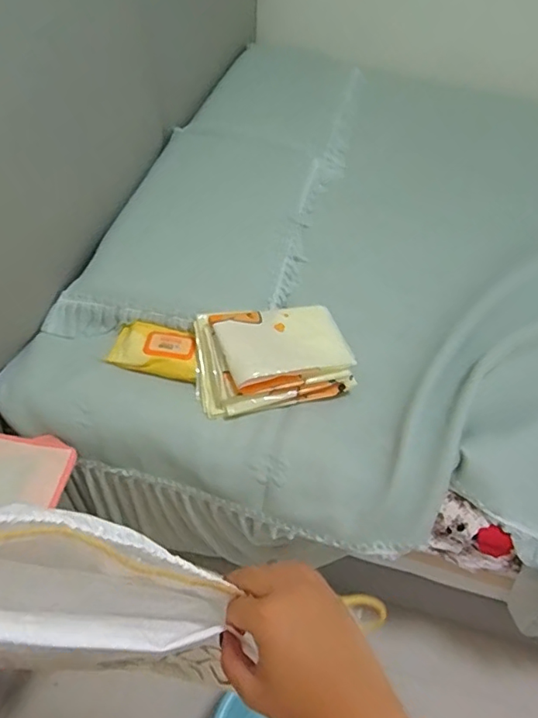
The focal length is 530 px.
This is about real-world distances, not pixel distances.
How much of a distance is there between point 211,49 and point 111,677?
1.596 meters

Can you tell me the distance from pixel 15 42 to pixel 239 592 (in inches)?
30.13

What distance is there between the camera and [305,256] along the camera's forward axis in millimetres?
1273

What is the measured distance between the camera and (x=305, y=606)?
33.4cm

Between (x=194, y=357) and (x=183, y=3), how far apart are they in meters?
0.886

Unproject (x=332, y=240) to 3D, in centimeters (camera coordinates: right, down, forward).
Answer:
(16.1, -30.1, 134.4)

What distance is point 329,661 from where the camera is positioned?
31.4cm

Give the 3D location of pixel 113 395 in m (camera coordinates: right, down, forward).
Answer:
(-0.293, 0.068, 0.993)

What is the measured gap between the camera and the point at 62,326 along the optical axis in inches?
40.86

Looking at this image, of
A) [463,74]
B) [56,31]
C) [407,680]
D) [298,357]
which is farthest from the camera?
[463,74]

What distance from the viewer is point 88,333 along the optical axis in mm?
1047

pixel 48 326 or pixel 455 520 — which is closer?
pixel 455 520

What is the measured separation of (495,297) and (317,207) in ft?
1.628

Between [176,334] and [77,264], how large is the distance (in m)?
0.253

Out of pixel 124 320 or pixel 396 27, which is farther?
pixel 396 27

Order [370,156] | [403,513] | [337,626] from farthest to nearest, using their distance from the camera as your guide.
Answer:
[370,156] → [403,513] → [337,626]

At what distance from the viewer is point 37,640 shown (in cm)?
28.0

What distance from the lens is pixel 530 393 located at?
104.1 centimetres

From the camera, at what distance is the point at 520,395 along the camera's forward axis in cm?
103.5

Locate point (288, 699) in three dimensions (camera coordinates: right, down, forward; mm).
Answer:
(12, 200, 309)

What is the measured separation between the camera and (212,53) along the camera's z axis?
1506mm

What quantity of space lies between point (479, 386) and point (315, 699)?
825mm
